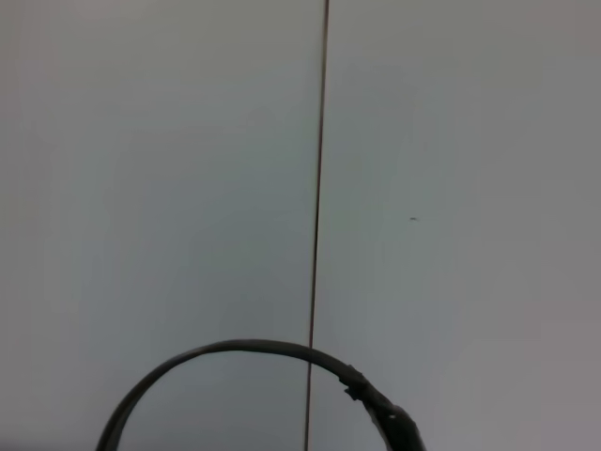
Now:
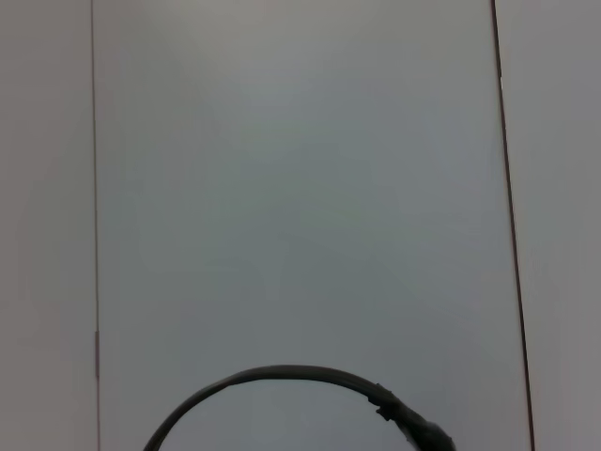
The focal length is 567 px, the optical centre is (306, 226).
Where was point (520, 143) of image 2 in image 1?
[338, 65]
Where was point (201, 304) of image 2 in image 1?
[0, 183]
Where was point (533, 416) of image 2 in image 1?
[315, 306]
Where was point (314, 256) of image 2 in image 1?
[132, 146]
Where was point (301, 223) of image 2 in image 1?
[122, 110]
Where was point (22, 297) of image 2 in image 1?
out of view
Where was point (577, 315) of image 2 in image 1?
[362, 222]
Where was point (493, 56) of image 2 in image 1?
out of view
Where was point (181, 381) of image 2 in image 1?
out of view
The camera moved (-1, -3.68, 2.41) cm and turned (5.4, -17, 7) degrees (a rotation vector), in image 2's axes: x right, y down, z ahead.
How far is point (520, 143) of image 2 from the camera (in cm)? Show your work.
In image 1: (338, 65)
Lens distortion: small
With the camera's turn undone = (338, 65) rotated by (-5.4, 17, -7) degrees = (494, 101)
Disparity in y = 101 − 143 = -42 px
Pixels from centre = 101 − 226 = -125 px
Depth = (focal length × move down − pixels from centre × move ahead) ÷ disparity = (567 × (-3.68) − (-125) × 2.41) ÷ (-42) = (-2086.56 − (-301.25)) ÷ (-42) = -1785.31 ÷ (-42) = 42.5 cm
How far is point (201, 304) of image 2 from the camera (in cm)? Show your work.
In image 1: (0, 183)
Lens distortion: small
With the camera's turn undone = (0, 183) rotated by (-5.4, 17, -7) degrees = (192, 263)
Disparity in y = 263 − 304 = -41 px
Pixels from centre = 263 − 226 = 37 px
Depth = (focal length × move down − pixels from centre × move ahead) ÷ disparity = (567 × (-3.68) − 37 × 2.41) ÷ (-41) = (-2086.56 − 89.17) ÷ (-41) = -2175.73 ÷ (-41) = 53.1 cm
